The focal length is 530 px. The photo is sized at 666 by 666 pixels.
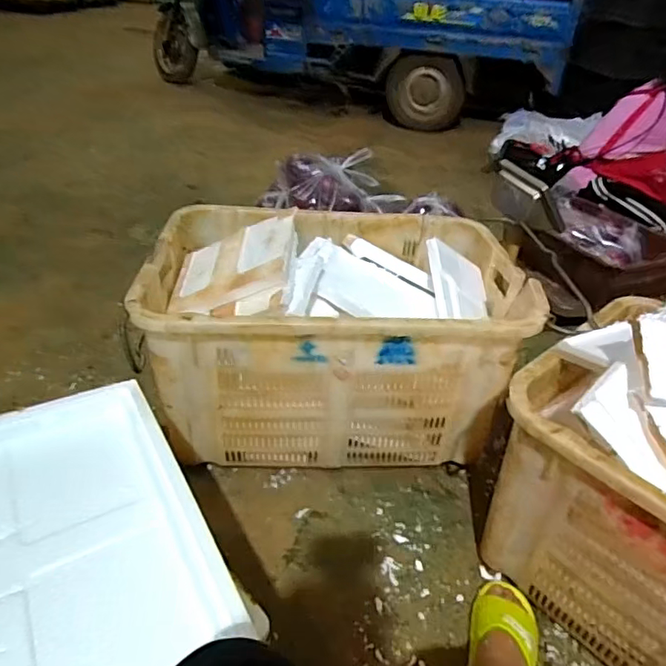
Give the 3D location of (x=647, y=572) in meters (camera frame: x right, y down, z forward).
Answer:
(0.383, 0.291, 0.648)

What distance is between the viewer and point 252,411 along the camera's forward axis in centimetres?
92.7

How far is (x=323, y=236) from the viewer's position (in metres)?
1.154

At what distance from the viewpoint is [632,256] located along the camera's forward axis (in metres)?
1.554

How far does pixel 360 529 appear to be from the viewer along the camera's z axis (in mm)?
938

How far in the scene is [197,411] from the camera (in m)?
0.908

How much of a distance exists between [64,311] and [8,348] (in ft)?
0.503

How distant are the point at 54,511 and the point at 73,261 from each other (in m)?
1.118

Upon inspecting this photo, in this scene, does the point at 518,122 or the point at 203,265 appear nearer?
the point at 203,265

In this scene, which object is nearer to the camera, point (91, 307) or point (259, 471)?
point (259, 471)

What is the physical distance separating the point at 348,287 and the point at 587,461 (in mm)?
528

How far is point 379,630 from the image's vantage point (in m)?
0.803

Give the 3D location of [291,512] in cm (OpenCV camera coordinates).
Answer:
(-7.5, 32.2, 95.4)

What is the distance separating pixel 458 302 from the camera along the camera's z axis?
1011 millimetres

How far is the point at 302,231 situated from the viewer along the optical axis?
115.1 cm

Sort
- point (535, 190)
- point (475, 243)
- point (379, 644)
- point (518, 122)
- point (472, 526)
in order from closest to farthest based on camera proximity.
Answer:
point (379, 644), point (472, 526), point (475, 243), point (535, 190), point (518, 122)

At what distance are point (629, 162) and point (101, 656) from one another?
207.8 cm

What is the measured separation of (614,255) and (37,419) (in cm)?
148.9

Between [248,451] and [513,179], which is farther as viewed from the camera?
[513,179]

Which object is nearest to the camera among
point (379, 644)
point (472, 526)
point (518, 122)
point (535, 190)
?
point (379, 644)

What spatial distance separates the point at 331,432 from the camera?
96.7 centimetres

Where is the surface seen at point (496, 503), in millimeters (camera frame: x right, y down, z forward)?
(253, 263, 825)

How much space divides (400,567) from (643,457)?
17.34 inches
